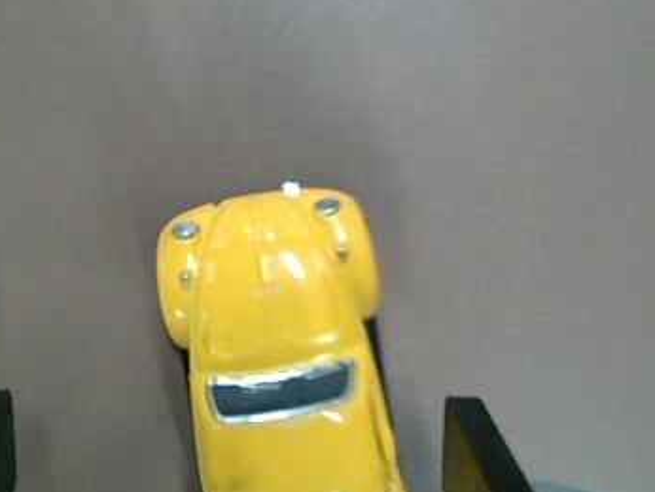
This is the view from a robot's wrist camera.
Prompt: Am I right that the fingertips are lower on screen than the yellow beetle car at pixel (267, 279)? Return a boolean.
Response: true

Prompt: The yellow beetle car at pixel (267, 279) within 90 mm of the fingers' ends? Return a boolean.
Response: true

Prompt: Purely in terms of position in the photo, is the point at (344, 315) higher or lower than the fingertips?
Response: higher

